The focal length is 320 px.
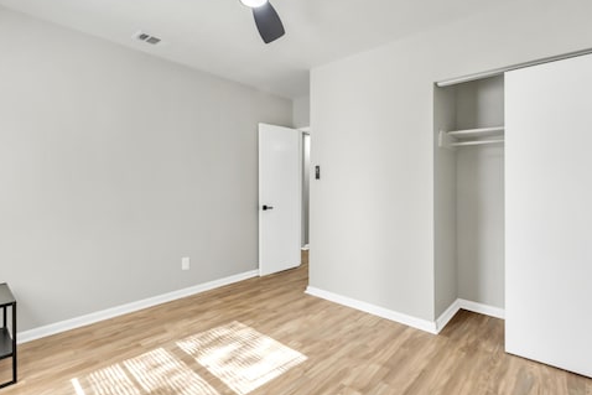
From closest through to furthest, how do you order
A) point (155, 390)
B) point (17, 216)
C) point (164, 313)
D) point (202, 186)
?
point (155, 390), point (17, 216), point (164, 313), point (202, 186)

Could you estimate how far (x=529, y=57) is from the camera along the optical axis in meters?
2.38

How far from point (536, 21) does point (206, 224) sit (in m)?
3.42

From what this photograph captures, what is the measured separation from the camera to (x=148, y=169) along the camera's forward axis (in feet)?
10.3

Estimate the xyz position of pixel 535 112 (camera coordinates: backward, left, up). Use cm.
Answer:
(-237, -166, 60)

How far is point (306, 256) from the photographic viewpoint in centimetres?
545

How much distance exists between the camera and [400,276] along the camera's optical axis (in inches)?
120

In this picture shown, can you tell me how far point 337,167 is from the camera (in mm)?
3452

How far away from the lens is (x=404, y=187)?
3003 mm

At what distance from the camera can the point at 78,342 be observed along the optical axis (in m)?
2.47

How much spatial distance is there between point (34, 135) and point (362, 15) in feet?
9.07

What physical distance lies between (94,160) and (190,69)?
57.3 inches

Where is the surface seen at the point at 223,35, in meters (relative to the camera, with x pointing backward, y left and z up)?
(-2.74, 0.65, 1.44)

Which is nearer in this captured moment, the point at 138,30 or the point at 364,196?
the point at 138,30

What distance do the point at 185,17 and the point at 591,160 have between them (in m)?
3.01

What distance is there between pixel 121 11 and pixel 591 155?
3.42m

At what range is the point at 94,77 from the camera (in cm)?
272

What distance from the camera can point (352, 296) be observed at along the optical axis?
133 inches

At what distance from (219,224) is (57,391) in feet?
7.29

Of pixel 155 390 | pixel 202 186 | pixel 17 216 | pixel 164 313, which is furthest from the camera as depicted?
pixel 202 186

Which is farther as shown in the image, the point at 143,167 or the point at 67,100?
the point at 143,167

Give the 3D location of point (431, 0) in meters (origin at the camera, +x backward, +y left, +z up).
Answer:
(-2.35, -0.96, 1.42)

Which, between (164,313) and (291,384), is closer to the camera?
(291,384)
